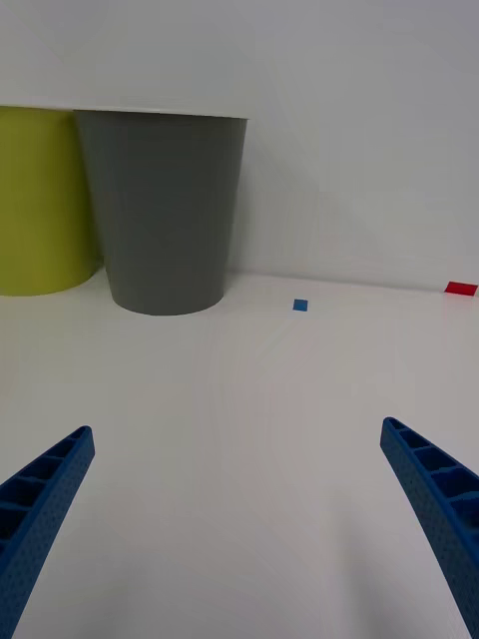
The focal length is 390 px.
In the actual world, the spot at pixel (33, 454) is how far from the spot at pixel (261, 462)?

16.6 centimetres

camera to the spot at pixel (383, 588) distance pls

20.9 centimetres

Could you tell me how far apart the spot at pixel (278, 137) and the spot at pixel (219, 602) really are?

53.6 centimetres

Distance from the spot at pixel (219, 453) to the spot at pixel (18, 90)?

60.3 centimetres

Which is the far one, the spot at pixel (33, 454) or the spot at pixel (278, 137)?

The spot at pixel (278, 137)

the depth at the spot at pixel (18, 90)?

56.9 centimetres

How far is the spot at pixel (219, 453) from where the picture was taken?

29.2 centimetres

